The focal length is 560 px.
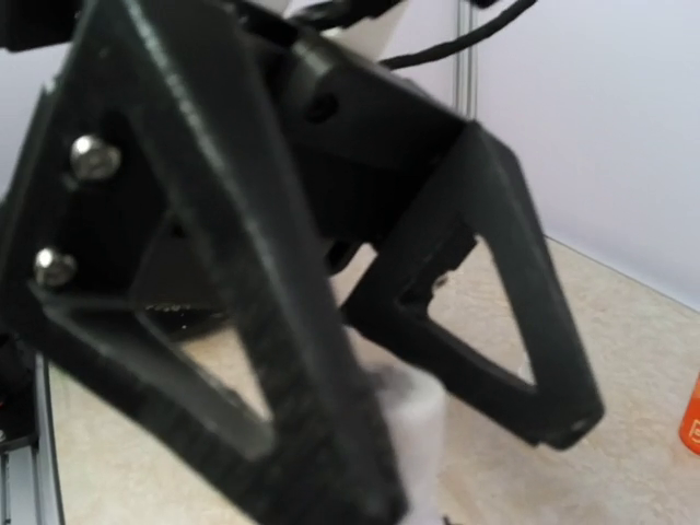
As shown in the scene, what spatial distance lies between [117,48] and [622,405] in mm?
540

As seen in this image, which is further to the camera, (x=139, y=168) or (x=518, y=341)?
(x=518, y=341)

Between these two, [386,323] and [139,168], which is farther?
[386,323]

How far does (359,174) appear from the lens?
0.455 feet

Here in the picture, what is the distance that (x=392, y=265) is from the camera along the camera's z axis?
0.154 metres

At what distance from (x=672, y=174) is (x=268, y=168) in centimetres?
72.2

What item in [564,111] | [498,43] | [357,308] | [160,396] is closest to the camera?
[160,396]

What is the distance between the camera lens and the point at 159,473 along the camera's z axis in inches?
17.51

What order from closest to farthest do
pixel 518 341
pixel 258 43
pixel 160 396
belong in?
pixel 160 396 → pixel 258 43 → pixel 518 341

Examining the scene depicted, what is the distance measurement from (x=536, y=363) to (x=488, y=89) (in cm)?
87.4

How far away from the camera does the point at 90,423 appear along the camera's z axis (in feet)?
1.639

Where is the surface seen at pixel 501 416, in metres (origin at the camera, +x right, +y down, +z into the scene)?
(0.037, 0.036, 0.126)

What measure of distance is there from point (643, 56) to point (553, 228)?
1.011 feet

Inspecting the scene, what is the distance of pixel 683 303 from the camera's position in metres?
0.671

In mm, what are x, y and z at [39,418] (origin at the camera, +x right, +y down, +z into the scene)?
(-305, 156, 507)

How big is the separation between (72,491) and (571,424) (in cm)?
44.6

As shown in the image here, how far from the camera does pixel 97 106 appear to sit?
0.071m

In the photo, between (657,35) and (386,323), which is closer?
(386,323)

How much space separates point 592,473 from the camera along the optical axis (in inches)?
16.60

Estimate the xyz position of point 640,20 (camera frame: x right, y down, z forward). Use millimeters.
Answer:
(373, -306, 621)

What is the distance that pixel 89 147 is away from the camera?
73 mm

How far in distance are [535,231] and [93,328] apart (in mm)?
98

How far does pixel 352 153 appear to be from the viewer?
125mm
